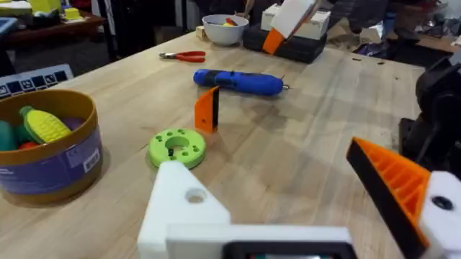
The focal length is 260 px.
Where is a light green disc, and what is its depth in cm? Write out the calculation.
Location: (181, 140)
Endpoints: (149, 148), (205, 148)
Size in pixels = 205 - 149 = 56 px
Actual size ≈ 8.6 cm
Depth = focal length · actual size / size in pixels = 260 · 8.6 / 56 = 39.9 cm
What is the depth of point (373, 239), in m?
0.319
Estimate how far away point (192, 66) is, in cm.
71.9
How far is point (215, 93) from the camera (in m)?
0.440
